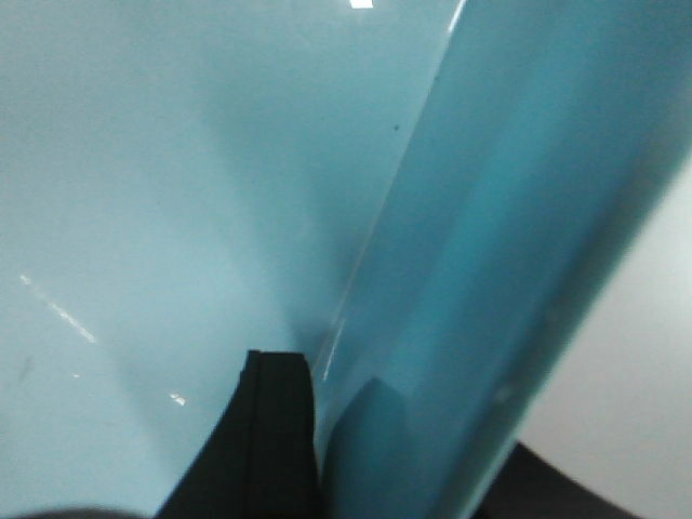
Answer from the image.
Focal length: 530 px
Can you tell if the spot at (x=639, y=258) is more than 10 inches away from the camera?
no
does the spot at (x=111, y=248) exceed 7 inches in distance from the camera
no
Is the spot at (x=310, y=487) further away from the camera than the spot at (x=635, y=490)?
no
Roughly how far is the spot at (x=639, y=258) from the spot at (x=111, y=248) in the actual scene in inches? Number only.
4.8
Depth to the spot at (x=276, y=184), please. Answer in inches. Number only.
4.8
